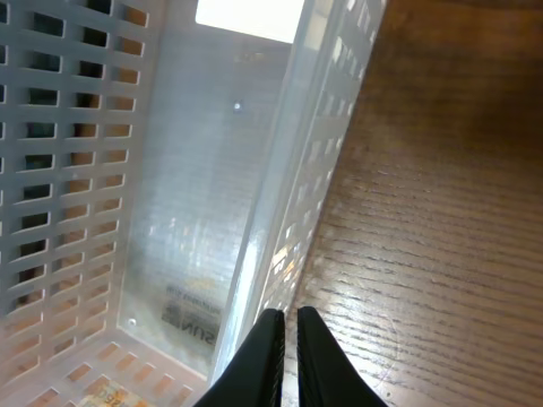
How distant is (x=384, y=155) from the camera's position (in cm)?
15.4

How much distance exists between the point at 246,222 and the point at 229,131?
0.150 ft

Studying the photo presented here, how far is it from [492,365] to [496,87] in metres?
0.114

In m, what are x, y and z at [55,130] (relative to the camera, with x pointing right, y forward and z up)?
(-0.095, 0.164, 0.032)

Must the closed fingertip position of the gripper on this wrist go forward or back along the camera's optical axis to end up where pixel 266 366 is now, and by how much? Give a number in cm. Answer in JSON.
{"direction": "back", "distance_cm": 3.1}

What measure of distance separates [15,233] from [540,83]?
0.721ft

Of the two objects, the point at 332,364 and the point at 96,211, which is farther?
the point at 96,211

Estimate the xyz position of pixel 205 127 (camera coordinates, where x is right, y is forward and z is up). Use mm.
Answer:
(-33, 187, 39)

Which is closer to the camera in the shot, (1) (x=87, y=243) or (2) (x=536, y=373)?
(2) (x=536, y=373)

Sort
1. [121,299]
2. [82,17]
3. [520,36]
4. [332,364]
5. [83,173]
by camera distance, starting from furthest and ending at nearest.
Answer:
[121,299], [83,173], [82,17], [520,36], [332,364]

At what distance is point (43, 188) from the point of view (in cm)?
16.9

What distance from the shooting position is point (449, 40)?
137mm

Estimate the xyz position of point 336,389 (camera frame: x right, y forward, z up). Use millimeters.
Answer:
(10, 56, -29)

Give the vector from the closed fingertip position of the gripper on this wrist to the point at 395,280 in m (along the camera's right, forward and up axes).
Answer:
(0.052, 0.067, 0.000)

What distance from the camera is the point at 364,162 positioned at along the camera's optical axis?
0.519 ft

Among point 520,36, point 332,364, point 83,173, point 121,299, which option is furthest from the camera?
point 121,299

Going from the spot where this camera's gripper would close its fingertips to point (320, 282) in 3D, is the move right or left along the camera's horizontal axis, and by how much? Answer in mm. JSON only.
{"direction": "right", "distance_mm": 21}

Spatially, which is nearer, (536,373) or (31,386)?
(536,373)

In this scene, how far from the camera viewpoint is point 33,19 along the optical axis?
0.140 metres

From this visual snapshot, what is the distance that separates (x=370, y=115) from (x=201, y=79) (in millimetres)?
85

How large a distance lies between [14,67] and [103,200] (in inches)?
3.05

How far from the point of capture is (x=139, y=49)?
186 millimetres

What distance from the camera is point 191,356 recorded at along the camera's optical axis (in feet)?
0.724

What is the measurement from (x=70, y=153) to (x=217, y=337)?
122mm

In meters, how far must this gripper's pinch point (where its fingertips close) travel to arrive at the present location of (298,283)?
0.087

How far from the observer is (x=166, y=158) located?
20.1cm

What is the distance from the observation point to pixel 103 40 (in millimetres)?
171
